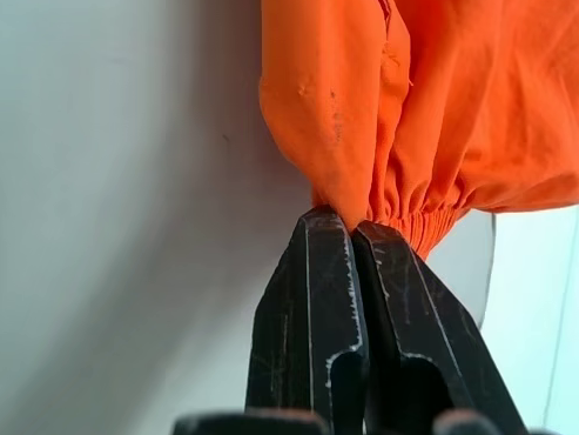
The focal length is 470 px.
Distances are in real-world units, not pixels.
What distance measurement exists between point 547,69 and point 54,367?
5.89 inches

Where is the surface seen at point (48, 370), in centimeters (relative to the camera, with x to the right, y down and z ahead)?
(-5.3, 3.4, 10.6)

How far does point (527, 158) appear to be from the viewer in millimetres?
127

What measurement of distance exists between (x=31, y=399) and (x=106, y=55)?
76 millimetres

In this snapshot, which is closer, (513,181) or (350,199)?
(350,199)

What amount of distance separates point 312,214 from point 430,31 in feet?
0.178

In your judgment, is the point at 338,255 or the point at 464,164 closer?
the point at 338,255

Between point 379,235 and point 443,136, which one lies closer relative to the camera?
point 379,235

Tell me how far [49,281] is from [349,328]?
2.79 inches

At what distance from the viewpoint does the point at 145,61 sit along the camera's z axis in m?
0.104

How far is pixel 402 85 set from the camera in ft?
0.326

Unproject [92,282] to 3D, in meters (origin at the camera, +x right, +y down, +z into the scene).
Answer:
(-0.044, 0.014, 0.107)

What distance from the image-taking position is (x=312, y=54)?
80 mm

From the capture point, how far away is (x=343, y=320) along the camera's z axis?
0.062 m

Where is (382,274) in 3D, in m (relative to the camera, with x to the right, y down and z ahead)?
(0.014, 0.008, 0.068)

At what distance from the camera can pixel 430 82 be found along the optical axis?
0.103 m

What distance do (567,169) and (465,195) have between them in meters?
0.036

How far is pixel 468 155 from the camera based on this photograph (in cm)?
11.9

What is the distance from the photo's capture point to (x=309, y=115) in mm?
82

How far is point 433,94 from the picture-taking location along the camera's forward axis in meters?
0.103

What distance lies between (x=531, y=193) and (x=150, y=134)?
111 millimetres
